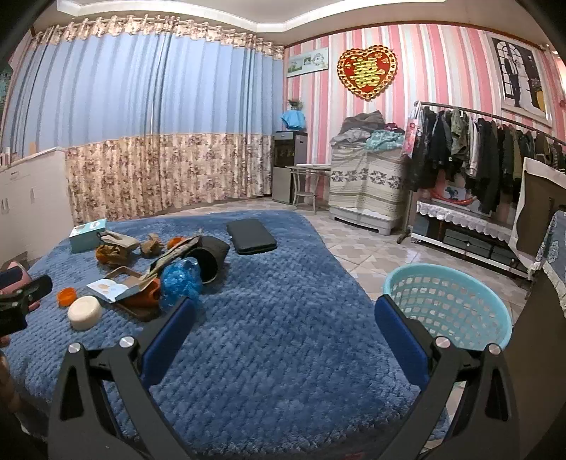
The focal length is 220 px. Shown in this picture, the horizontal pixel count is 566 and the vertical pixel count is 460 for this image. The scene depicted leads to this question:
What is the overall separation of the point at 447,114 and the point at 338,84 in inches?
61.40

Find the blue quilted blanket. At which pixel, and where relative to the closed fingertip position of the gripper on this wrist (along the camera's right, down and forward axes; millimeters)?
(283,336), offset (-1, 80, 96)

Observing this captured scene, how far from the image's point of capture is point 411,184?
1.614 m

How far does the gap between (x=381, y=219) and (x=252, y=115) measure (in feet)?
7.224

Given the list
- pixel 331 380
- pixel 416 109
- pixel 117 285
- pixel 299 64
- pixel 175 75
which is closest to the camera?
pixel 331 380

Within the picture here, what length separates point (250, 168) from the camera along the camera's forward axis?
300.5cm

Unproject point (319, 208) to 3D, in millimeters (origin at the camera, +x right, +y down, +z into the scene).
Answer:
(466, -305, 2778)

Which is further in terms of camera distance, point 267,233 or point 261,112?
point 261,112

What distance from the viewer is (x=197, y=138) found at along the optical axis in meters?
2.370

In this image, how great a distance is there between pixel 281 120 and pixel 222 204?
1.569m

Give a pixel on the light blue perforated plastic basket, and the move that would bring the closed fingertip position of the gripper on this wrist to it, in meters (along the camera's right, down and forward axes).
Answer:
(449, 304), offset (0.349, 0.115, 0.211)

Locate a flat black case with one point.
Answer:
[251,236]

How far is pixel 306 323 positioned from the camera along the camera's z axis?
244mm

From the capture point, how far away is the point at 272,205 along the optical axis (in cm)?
291.6

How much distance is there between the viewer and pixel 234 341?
21.3 centimetres

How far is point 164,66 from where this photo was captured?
66.96 inches

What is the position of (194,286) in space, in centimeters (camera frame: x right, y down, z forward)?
(-10.3, 6.3, 23.2)

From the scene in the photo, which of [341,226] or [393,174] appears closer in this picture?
[393,174]

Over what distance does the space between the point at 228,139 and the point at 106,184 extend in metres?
1.660

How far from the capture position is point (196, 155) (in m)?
2.441
